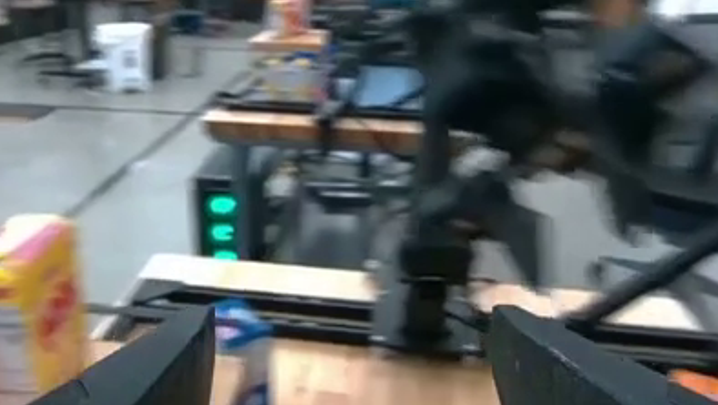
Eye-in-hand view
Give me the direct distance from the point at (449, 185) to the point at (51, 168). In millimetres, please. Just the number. 3752
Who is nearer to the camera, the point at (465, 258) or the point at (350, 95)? point at (465, 258)
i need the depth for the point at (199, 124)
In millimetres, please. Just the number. 4717
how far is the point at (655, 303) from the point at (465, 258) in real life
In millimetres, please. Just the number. 345
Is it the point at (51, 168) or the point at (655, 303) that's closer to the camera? point at (655, 303)
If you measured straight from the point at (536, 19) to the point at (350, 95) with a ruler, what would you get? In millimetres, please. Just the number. 1195
